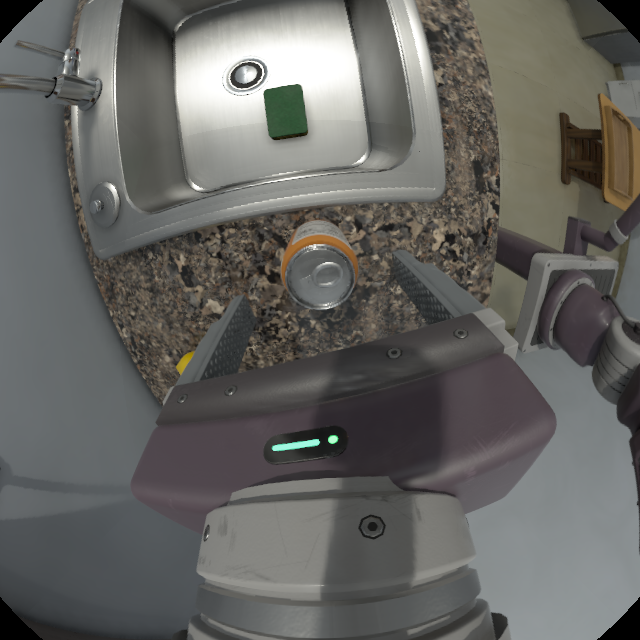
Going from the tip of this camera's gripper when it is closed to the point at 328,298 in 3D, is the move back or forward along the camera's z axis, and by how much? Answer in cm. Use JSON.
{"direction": "forward", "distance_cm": 2.4}

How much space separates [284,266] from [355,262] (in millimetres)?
57

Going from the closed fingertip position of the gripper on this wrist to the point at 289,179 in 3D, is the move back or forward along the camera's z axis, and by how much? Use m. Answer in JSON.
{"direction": "forward", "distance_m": 0.071}

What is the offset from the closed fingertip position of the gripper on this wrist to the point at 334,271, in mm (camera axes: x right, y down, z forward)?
(11, -14, 13)

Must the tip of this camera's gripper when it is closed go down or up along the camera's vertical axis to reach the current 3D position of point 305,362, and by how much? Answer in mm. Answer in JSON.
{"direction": "down", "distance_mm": 37}

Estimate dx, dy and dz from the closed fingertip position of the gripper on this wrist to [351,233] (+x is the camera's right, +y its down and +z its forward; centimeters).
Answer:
(3.7, -7.9, 10.5)

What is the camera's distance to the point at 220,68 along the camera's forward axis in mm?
275

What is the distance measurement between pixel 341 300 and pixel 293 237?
3.02 inches

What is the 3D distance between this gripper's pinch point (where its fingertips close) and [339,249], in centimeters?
3.2

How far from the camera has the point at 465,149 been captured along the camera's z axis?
0.755 ft

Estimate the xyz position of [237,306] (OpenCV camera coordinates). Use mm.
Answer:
(-56, -9, 167)

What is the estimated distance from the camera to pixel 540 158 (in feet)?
2.890

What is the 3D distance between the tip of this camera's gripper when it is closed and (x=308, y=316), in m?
0.162

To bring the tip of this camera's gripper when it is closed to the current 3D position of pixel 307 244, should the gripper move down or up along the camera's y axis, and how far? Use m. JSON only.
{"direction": "up", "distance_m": 0.033}

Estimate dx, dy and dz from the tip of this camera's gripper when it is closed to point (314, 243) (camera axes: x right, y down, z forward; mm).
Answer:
(-5, -34, 3)

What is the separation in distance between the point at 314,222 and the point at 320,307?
9.7cm

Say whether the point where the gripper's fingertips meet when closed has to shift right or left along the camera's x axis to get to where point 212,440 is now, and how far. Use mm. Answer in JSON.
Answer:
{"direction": "left", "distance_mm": 28}

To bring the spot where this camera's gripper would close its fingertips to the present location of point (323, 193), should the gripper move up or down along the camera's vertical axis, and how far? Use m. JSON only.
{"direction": "up", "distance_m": 0.118}

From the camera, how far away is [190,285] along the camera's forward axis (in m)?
0.316

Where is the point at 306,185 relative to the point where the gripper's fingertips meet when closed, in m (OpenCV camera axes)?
(-0.015, -0.126, 0.074)
